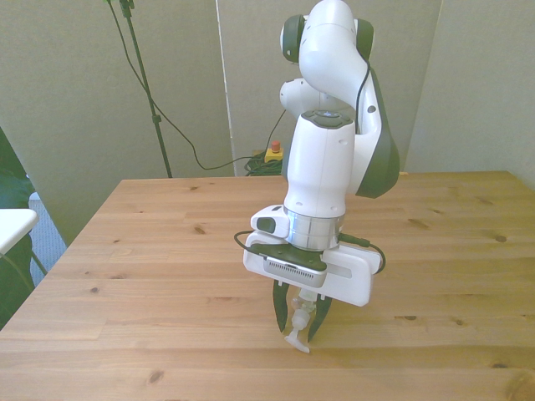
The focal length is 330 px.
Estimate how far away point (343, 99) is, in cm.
61.3
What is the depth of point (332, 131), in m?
0.402
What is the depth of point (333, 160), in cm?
40.7
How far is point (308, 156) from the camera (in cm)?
41.2
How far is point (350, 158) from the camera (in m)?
0.420
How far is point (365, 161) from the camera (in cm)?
48.6
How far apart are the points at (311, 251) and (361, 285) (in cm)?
8.1
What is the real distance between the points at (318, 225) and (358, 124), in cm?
24.0
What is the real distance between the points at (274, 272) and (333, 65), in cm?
37.1
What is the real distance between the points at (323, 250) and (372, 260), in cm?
6.6
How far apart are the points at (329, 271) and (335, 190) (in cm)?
12.0
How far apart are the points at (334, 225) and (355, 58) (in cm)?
32.6
